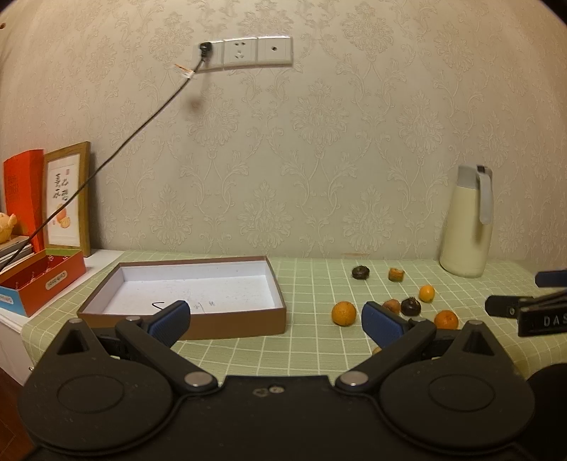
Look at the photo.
[request] How far away from the viewer does pixel (x=368, y=144) sit?
[reply] 0.599 m
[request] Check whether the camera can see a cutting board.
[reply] no
[request] Find a wall socket. Give the pixel, then the depth in metres.
[reply] (x=245, y=53), 0.541 m
[request] At which pixel can you see the empty brown box, and how far away, in metres?
[reply] (x=198, y=328), 0.348 m
[request] Straight-line distance, pixel (x=414, y=51) to pixel (x=363, y=375)?
[reply] 0.776 m
